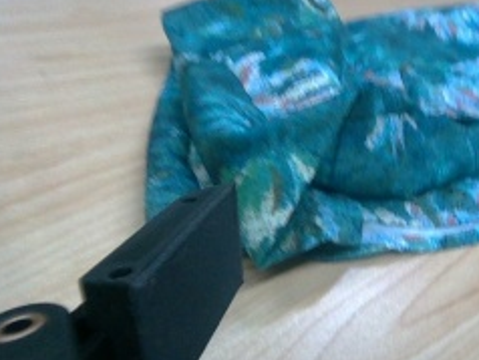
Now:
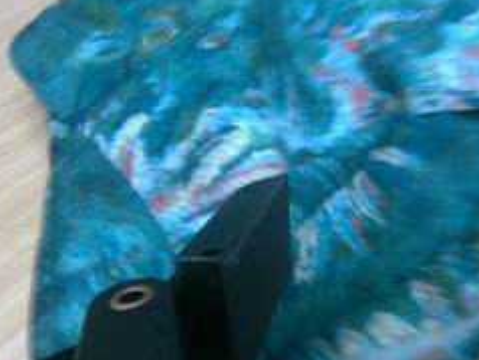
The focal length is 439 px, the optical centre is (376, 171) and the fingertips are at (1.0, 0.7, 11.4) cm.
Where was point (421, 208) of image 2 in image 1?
[423, 154]
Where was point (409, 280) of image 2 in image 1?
[405, 200]
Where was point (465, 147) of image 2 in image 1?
[455, 132]
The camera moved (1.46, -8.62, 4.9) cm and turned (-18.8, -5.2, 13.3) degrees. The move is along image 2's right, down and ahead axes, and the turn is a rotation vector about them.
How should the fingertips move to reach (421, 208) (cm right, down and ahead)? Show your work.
Match in image 1: (423, 154)
Lens distortion: small
With the camera's turn undone = (423, 154) rotated by (18.8, 5.2, -13.3) degrees = (445, -14)
Shift in y = -14 − 208 = -222 px
Pixels from centre = -14 − 171 = -185 px
Depth = (focal length × move down − pixels from centre × move ahead) / shift = (439 × (-8.62) − (-185) × 4.9) / (-222) = (-3784.18 − (-906.5)) / (-222) = -2877.68 / (-222) = 13.0 cm
Right of the camera = (x − centre x) × depth / focal length = (421 − 376) × 13.0 / 439 = 1.3 cm
Down from the camera = (y − centre y) × depth / focal length = (208 − 171) × 13.0 / 439 = 1.1 cm
Offset = (right, down, depth) − fingertips = (1.3, 1.1, 13.0) − (1.0, 0.7, 11.4) = (0.3, 0.4, 1.6) cm
Would the fingertips close on that exact spot? maybe
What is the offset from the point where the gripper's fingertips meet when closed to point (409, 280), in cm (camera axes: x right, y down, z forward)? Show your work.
Match in image 1: (405, 200)
Lens distortion: small
With the camera's turn undone = (405, 200) rotated by (18.8, 5.2, -13.3) degrees = (436, 41)
Shift in y = 41 − 280 = -239 px
Pixels from centre = 41 − 171 = -130 px
Depth = (focal length × move down − pixels from centre × move ahead) / shift = (439 × (-8.62) − (-130) × 4.9) / (-239) = (-3784.18 − (-637)) / (-239) = -3147.18 / (-239) = 13.2 cm
Right of the camera = (x − centre x) × depth / focal length = (409 − 376) × 13.2 / 439 = 1.0 cm
Down from the camera = (y − centre y) × depth / focal length = (280 − 171) × 13.2 / 439 = 3.3 cm
Offset = (right, down, depth) − fingertips = (1.0, 3.3, 13.2) − (1.0, 0.7, 11.4) = (0.0, 2.6, 1.8) cm
Would the fingertips close on that exact spot? no
